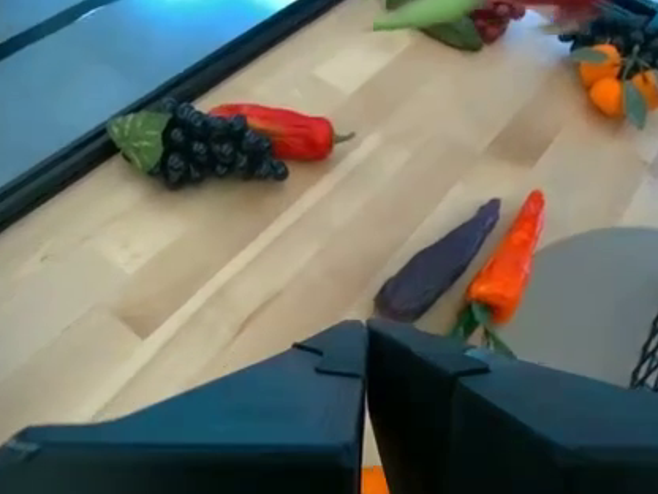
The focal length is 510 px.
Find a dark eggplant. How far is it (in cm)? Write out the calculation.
Location: (431, 271)
Opposite edges: (429, 246), (458, 278)
Size in pixels = sqrt((458 - 429)^2 + (278 - 246)^2) = 43 px
Physical size ≈ 3.2 cm
Depth = focal length * physical size / size in pixels = 510 * 3.2 / 43 = 38.0 cm
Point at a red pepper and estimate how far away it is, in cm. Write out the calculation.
Location: (301, 135)
Opposite edges: (274, 154), (284, 109)
Size in pixels = sqrt((284 - 274)^2 + (154 - 109)^2) = 46 px
Physical size ≈ 3.9 cm
Depth = focal length * physical size / size in pixels = 510 * 3.9 / 46 = 43.2 cm
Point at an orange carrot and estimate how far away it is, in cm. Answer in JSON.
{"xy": [497, 282], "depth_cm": 38.1}
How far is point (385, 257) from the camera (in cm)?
42.3
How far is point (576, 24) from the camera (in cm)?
60.7
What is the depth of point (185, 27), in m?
1.776
